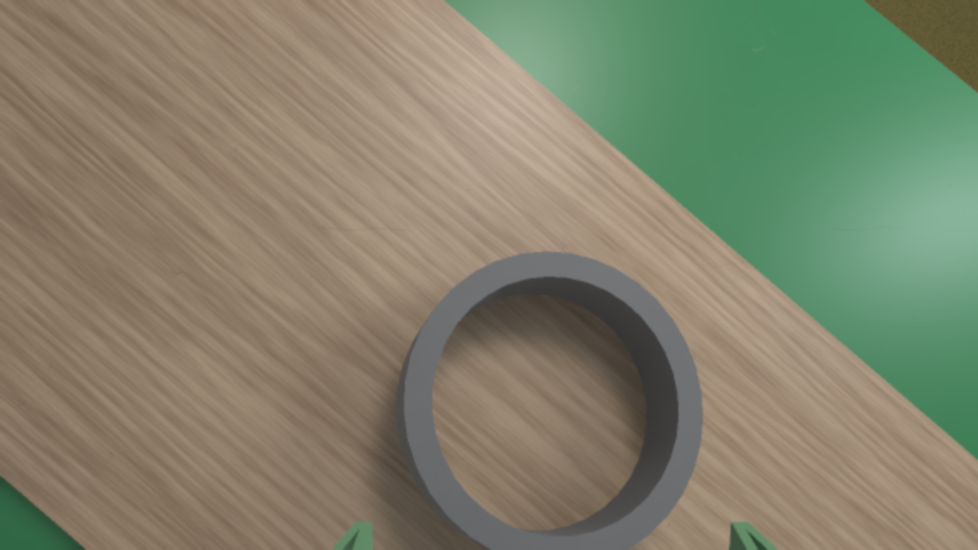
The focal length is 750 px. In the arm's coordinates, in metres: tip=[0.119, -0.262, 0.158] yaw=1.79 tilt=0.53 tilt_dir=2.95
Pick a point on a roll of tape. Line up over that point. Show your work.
Roll of tape: pixel (654, 370)
Going straight down, the gripper lands at: (489, 524)
Offset right in the picture ≈ 0.057 m
Offset up in the picture ≈ 0.046 m
Picture right, in the arm's axes = (cos(yaw), sin(yaw)) = (cos(1.79), sin(1.79)) = (-0.217, 0.976)
Picture up, in the arm's axes = (-sin(yaw), cos(yaw)) = (-0.976, -0.217)
Move = offset right × picture right + offset up × picture up = 0.057 × (-0.217, 0.976) + 0.046 × (-0.976, -0.217) = (-0.057, 0.046) m
New position = tip + move = (0.119, -0.262) + (-0.057, 0.046) = (0.062, -0.216) m
Distance to move = √((-0.057)² + 0.046²) = 0.073 m
Lined up before the move (within 0.02 m)? 0.073 ≥ 0.02, so no
